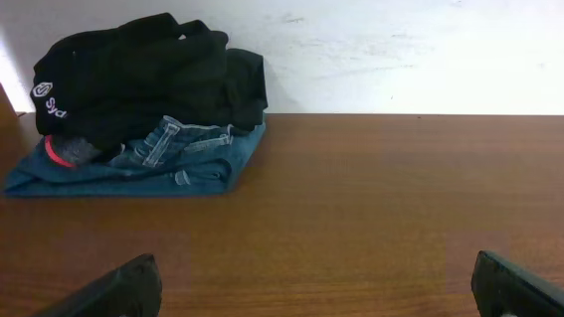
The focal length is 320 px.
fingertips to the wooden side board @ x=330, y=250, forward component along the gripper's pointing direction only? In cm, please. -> Roughly 18.0 centimeters ahead of the tips.
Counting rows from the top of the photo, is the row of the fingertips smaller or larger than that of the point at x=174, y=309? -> The row number is smaller for the fingertips.
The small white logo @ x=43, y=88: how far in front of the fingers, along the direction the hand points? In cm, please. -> About 27.9 centimeters along the axis.
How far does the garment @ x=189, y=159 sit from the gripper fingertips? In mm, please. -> Roughly 339 millimeters.
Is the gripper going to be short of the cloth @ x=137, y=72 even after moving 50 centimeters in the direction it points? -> nope
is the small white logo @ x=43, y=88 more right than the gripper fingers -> nope
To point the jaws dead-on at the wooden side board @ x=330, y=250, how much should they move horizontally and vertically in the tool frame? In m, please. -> Shift 0.012 meters right and 0.157 meters down.
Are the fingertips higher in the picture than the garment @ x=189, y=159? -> Nope.
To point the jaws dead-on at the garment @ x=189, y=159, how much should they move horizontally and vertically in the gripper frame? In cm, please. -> Move the gripper 15.9 centimeters left and 10.5 centimeters down.
